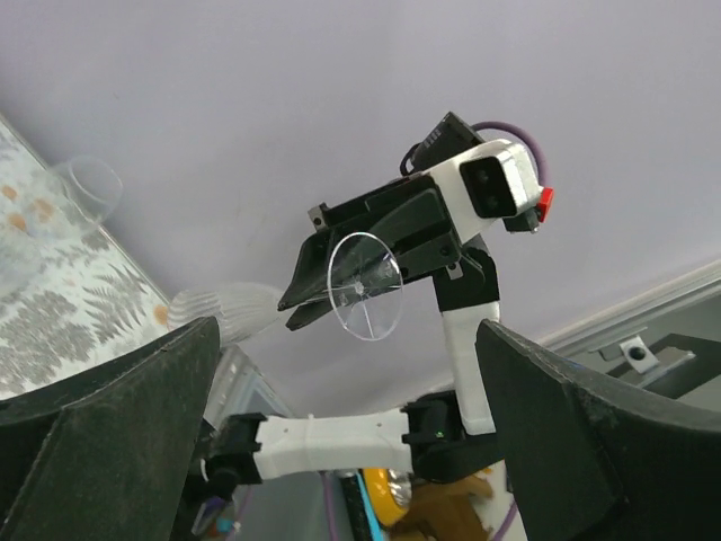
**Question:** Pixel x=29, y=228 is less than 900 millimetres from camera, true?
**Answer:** Yes

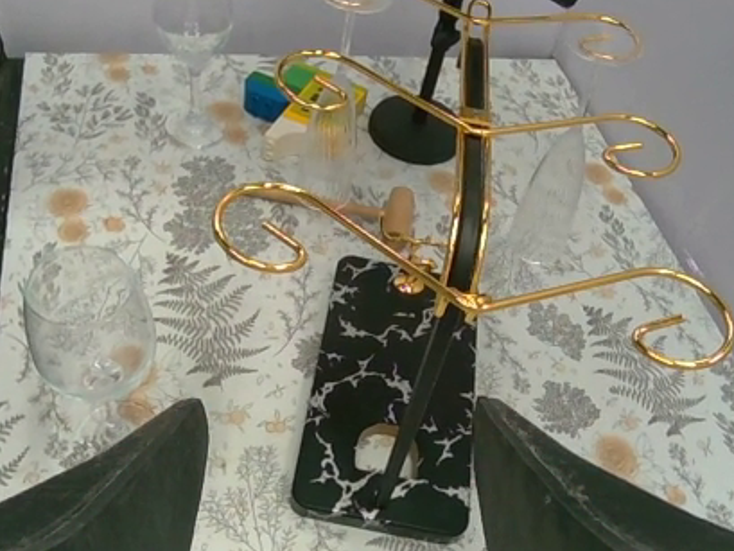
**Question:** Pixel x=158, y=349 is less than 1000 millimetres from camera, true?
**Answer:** Yes

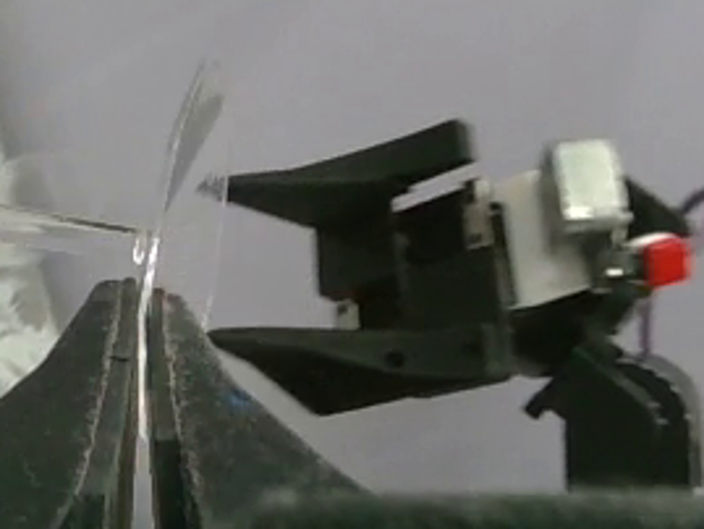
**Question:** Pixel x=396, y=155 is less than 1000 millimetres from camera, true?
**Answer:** Yes

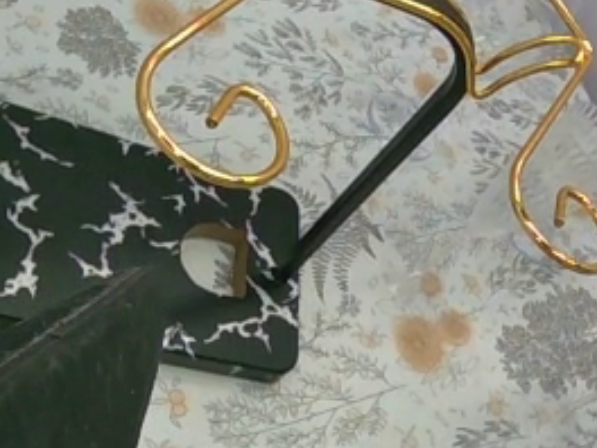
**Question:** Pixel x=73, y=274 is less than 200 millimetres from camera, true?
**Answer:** No

